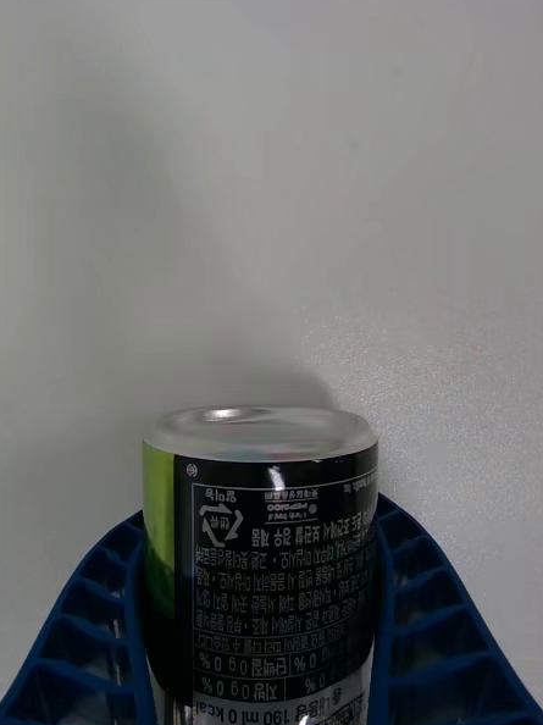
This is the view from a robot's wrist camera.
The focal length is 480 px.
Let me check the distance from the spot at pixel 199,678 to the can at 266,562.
2.8 centimetres

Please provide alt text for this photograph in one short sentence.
A drinks can sits between two ribbed gripper fingers against a plain grey background.

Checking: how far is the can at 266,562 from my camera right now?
9.2 centimetres

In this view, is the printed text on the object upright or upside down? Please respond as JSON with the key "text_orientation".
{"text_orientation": "upside down"}

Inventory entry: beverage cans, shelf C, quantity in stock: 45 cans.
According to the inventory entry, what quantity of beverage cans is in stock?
45 cans

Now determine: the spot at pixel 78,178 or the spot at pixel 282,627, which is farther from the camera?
The spot at pixel 78,178

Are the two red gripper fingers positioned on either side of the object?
Yes, but they are blue.

